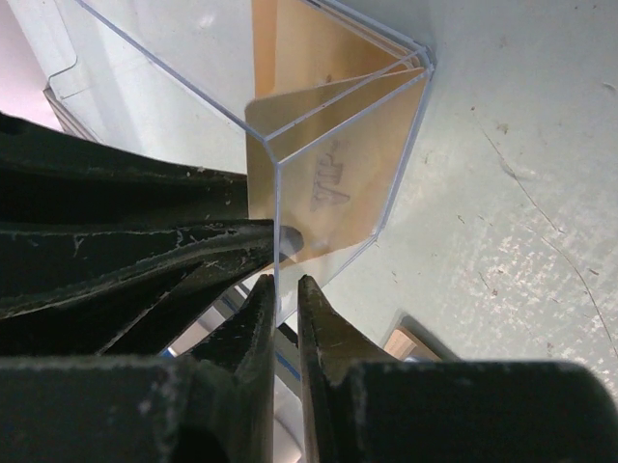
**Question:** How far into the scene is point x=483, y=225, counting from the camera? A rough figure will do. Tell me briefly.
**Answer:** Point x=483, y=225 appears at a camera distance of 14 cm.

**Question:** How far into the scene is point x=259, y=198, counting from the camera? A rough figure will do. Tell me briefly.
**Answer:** Point x=259, y=198 appears at a camera distance of 13 cm.

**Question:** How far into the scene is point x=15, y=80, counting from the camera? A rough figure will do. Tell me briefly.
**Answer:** Point x=15, y=80 appears at a camera distance of 59 cm.

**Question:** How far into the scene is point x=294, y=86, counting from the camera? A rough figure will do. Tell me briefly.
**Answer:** Point x=294, y=86 appears at a camera distance of 16 cm.

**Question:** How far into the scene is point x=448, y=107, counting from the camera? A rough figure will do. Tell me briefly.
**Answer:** Point x=448, y=107 appears at a camera distance of 13 cm.

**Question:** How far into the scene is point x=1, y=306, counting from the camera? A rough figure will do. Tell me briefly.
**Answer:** Point x=1, y=306 appears at a camera distance of 7 cm.

